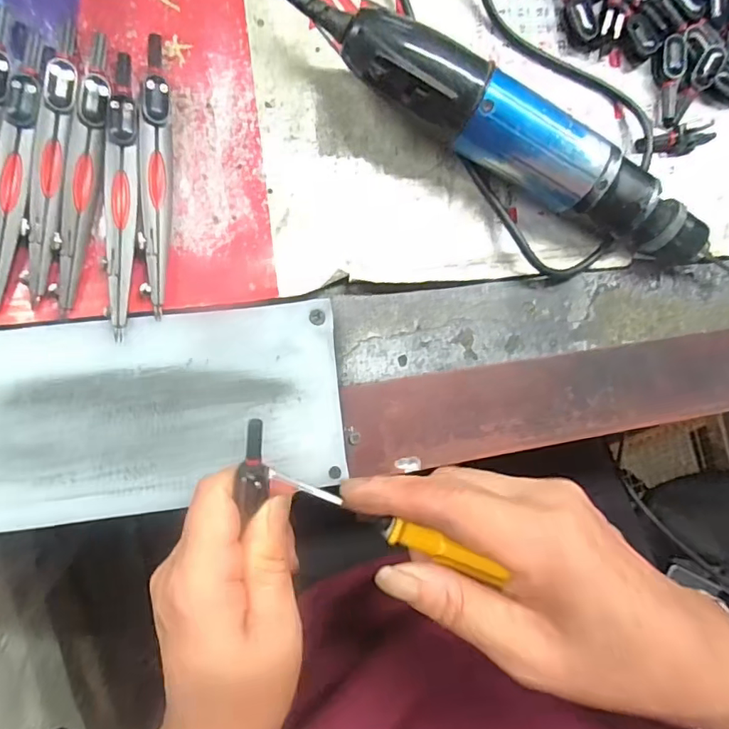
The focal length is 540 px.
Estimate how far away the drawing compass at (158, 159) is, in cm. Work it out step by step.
Opposite edges: (156, 34), (155, 314)
True size ≈ 13.4 cm
Size in pixels = sqrt((156 - 155)^2 + (314 - 34)^2) = 280 px
Depth = focal length * true size / size in pixels = 540 * 13.4 / 280 = 25.8 cm
